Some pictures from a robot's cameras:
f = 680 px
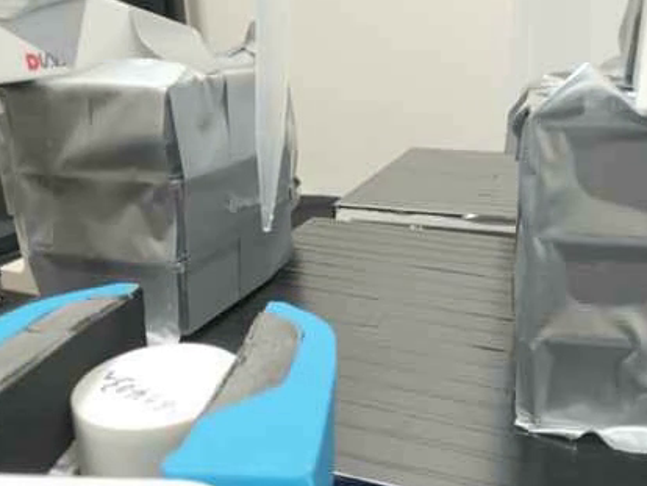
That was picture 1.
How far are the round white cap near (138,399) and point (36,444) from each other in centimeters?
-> 1.5 cm
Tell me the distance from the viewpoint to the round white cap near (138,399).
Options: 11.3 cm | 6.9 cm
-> 11.3 cm
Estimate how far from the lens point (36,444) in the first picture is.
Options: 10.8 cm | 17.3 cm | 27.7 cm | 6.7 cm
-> 10.8 cm
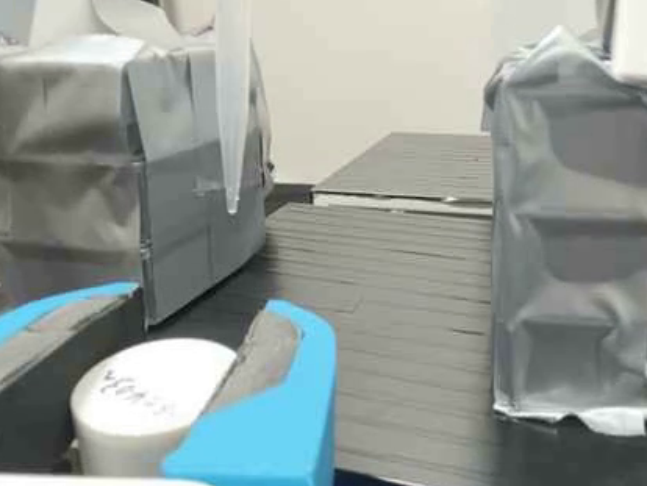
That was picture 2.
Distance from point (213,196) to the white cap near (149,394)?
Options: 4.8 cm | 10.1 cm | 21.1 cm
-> 21.1 cm
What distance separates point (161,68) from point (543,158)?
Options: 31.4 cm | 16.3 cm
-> 16.3 cm
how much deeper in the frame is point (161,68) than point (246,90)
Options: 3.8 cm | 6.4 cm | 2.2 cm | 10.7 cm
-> 3.8 cm
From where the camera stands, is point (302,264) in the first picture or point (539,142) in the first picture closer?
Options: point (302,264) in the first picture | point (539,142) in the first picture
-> point (539,142) in the first picture
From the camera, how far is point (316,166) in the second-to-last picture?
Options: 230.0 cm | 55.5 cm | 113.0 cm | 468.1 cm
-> 113.0 cm
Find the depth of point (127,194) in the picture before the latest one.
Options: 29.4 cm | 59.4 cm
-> 29.4 cm
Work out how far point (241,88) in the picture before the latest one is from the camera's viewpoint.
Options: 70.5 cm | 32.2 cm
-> 32.2 cm
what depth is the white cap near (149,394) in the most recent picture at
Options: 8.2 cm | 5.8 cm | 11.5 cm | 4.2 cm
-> 11.5 cm
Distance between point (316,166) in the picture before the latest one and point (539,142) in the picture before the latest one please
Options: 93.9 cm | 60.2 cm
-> 93.9 cm
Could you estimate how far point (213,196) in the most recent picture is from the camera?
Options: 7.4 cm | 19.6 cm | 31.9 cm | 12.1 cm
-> 31.9 cm
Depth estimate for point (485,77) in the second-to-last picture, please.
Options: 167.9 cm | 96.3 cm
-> 96.3 cm
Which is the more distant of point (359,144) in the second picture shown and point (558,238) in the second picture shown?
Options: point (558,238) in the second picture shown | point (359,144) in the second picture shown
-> point (359,144) in the second picture shown
